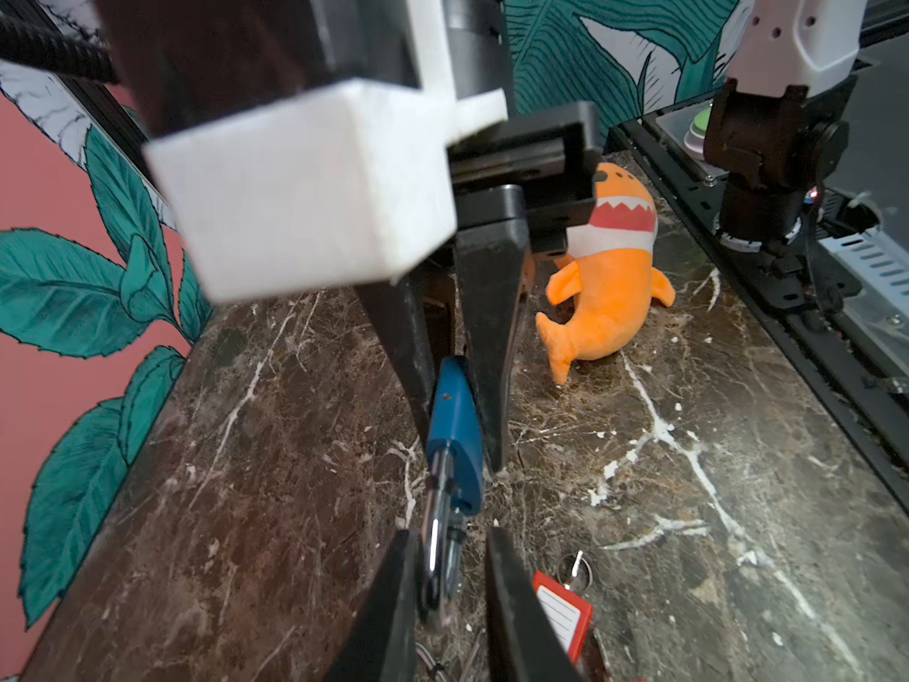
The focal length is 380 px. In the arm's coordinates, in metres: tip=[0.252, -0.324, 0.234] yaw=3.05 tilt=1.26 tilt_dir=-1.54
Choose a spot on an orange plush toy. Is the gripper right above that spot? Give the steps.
Orange plush toy: pixel (608, 273)
Going straight down, the gripper lands at: (443, 550)
Gap right in the image ≈ 0.103 m
Gap up in the image ≈ 0.250 m
Image right, in the arm's axes = (cos(yaw), sin(yaw)) = (cos(3.05), sin(3.05)) = (-0.996, 0.091)
Image up, in the arm's axes = (-sin(yaw), cos(yaw)) = (-0.091, -0.996)
Move = gap right × image right + gap up × image up = 0.103 × (-0.996, 0.091) + 0.250 × (-0.091, -0.996) = (-0.125, -0.240) m
Target = tip + move = (0.252, -0.324) + (-0.125, -0.240) = (0.127, -0.564) m
Distance to move = √((-0.125)² + (-0.240)²) = 0.271 m
Lined up (within 0.02 m)? 0.271 ≥ 0.02, so no
